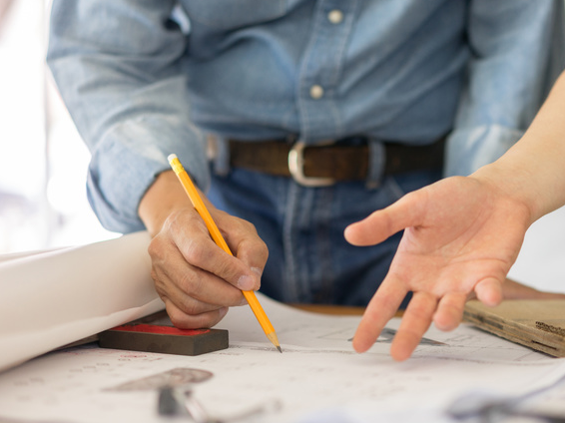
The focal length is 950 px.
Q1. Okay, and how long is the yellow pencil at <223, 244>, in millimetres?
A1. Roughly 174 millimetres.

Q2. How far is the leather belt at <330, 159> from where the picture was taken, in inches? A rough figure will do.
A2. The camera is 41 inches from the leather belt at <330, 159>.

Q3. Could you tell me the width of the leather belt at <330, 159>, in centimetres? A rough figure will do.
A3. Roughly 4 centimetres.

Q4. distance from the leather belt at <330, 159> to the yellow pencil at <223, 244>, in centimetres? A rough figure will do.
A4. I get 33 centimetres.

